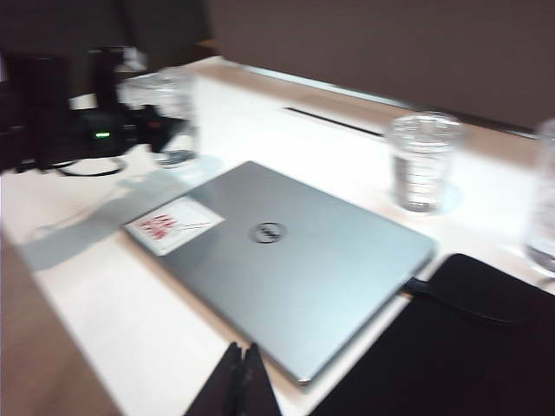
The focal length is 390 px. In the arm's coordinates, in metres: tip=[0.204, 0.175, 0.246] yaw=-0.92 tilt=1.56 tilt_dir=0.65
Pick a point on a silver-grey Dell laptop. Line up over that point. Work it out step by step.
Silver-grey Dell laptop: pixel (297, 264)
Spot straight below the gripper: below the picture
Error right in the picture ≈ 0.010 m
Error up in the picture ≈ 0.268 m
Picture right, in the arm's axes = (cos(yaw), sin(yaw)) = (cos(-0.92), sin(-0.92)) = (0.606, -0.796)
Picture up, in the arm's axes = (-sin(yaw), cos(yaw)) = (0.796, 0.606)
Move = error right · picture right + error up · picture up = 0.010 · (0.606, -0.796) + 0.268 · (0.796, 0.606) = (0.219, 0.154) m
Goal = tip + move = (0.204, 0.175) + (0.219, 0.154) = (0.423, 0.329) m
Length of the move = √(0.219² + 0.154²) = 0.268 m
Already lined up (within 0.02 m)? 0.268 ≥ 0.02, so no
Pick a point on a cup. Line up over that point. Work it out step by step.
Cup: pixel (425, 139)
Spot straight below the gripper: below the picture
Error right in the picture ≈ 0.164 m
Error up in the picture ≈ 0.378 m
Picture right, in the arm's axes = (cos(yaw), sin(yaw)) = (cos(-0.92), sin(-0.92)) = (0.606, -0.796)
Picture up, in the arm's axes = (-sin(yaw), cos(yaw)) = (0.796, 0.606)
Move = error right · picture right + error up · picture up = 0.164 · (0.606, -0.796) + 0.378 · (0.796, 0.606) = (0.400, 0.099) m
Goal = tip + move = (0.204, 0.175) + (0.400, 0.099) = (0.604, 0.274) m
Length of the move = √(0.400² + 0.099²) = 0.412 m
Already lined up (within 0.02 m)? 0.412 ≥ 0.02, so no
